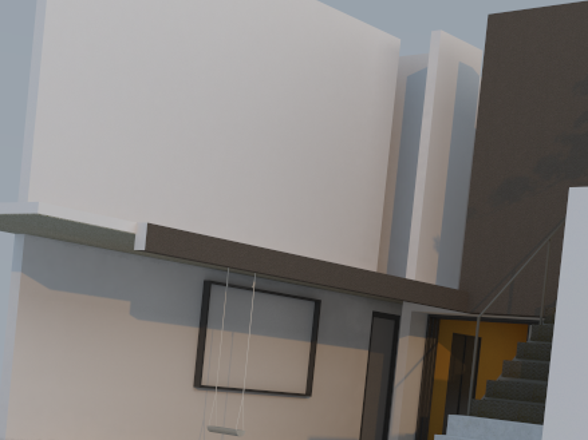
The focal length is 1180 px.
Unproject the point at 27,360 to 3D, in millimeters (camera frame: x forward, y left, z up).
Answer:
(12574, 2775, -1474)

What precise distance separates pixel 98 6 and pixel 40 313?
3.34 meters

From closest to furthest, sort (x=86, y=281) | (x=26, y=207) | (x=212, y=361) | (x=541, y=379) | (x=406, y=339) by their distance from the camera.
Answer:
1. (x=26, y=207)
2. (x=541, y=379)
3. (x=86, y=281)
4. (x=212, y=361)
5. (x=406, y=339)

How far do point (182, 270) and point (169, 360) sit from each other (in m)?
1.06

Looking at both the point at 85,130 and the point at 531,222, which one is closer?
the point at 85,130

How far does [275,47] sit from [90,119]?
2977mm

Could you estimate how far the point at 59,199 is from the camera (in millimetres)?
12933

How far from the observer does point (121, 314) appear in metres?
13.4

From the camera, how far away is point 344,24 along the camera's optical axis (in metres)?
16.2

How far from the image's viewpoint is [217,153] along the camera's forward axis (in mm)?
14522

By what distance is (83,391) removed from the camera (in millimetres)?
13059

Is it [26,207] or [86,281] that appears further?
[86,281]

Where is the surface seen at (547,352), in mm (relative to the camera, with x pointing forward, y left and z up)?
(12493, -2710, -1395)

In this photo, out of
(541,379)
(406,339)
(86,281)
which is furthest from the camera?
(406,339)

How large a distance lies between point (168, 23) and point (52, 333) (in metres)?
3.78

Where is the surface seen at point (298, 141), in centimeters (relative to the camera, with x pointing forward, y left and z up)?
(1550, -6, 98)

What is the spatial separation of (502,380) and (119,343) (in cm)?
429

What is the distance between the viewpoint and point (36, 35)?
12954 millimetres

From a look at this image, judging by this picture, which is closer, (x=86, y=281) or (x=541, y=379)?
(x=541, y=379)

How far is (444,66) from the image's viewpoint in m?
16.3

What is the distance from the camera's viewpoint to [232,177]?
14.7 m

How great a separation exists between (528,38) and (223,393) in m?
5.76

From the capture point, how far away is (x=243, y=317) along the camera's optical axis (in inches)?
580
